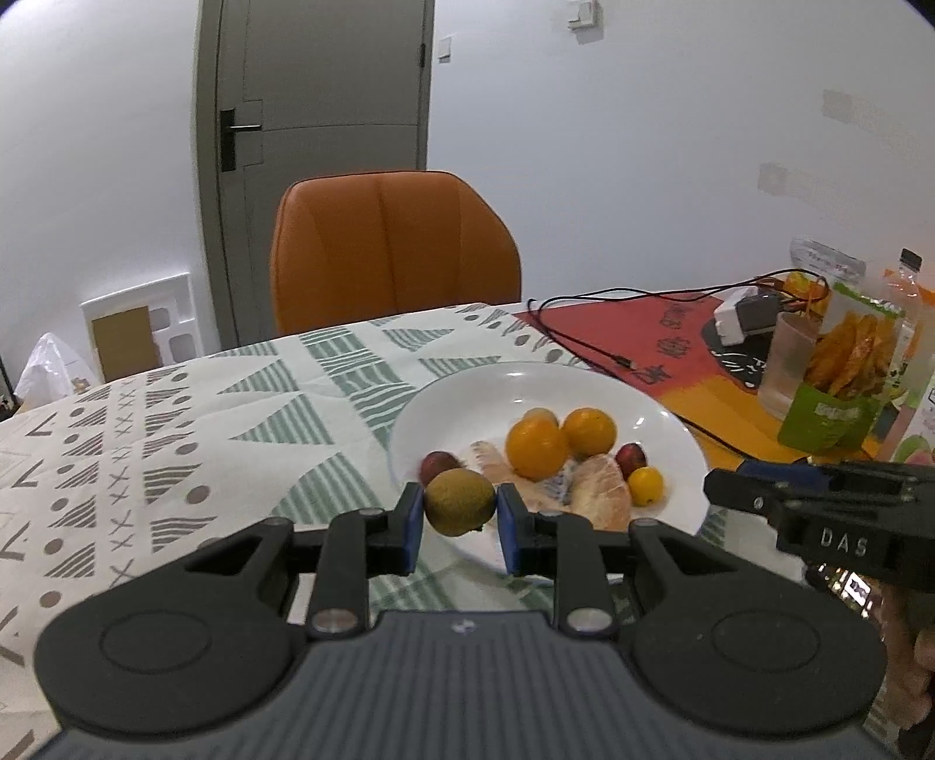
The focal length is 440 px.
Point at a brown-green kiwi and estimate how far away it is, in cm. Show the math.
Location: (459, 507)
Opposite edges: (450, 469), (469, 532)
Size in the image = √((469 − 450)² + (532 − 469)²) = 66 px
Actual size ≈ 2.3 cm
Depth = focal length × actual size / size in the image = 440 × 2.3 / 66 = 15.3 cm
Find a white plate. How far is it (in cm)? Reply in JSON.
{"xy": [672, 433], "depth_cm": 28.8}
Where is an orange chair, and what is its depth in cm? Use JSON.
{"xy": [395, 249], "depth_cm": 76.5}
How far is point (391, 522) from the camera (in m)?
0.107
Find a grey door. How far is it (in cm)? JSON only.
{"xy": [328, 117], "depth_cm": 131.5}
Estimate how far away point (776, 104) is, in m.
0.491
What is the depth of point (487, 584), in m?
0.219
